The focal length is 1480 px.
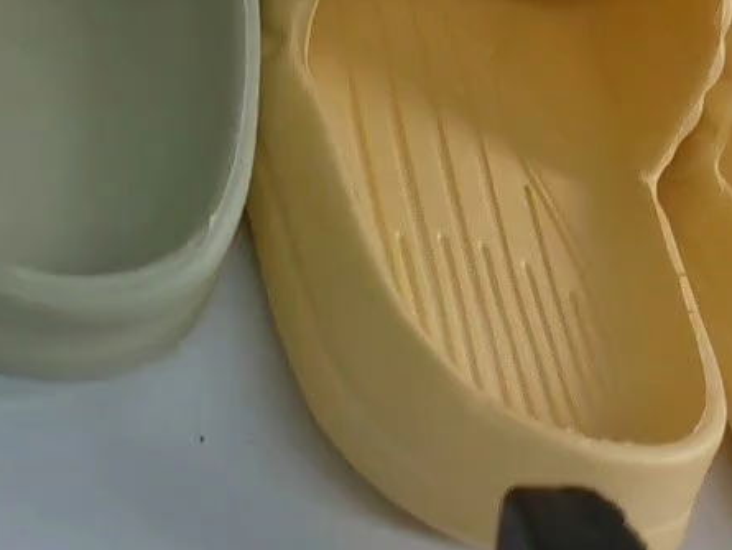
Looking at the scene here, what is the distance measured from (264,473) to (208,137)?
56mm

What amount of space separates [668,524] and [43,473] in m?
0.10

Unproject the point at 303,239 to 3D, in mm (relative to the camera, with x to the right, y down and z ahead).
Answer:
(-11, -6, 255)

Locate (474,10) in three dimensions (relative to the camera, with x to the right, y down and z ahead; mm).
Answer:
(25, -60, 345)

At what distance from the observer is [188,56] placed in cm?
25.5

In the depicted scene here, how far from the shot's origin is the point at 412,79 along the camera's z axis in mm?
311

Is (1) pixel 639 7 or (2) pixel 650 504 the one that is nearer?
(2) pixel 650 504

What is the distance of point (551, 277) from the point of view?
11.51 inches

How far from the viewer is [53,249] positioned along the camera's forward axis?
227 mm

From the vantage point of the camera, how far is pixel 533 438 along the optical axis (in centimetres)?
23.3

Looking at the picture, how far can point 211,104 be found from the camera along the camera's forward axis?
0.25m

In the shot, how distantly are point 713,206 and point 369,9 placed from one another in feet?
0.27

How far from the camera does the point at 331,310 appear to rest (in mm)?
247

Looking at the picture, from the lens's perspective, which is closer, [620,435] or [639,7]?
[620,435]

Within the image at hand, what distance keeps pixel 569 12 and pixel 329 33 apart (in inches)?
2.98

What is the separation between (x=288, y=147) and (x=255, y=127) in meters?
0.02

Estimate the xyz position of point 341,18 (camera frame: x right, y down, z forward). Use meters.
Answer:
(-0.005, -0.053, 0.311)

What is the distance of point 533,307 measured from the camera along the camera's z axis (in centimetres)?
28.2

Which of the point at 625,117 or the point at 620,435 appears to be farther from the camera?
the point at 625,117

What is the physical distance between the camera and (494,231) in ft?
0.96
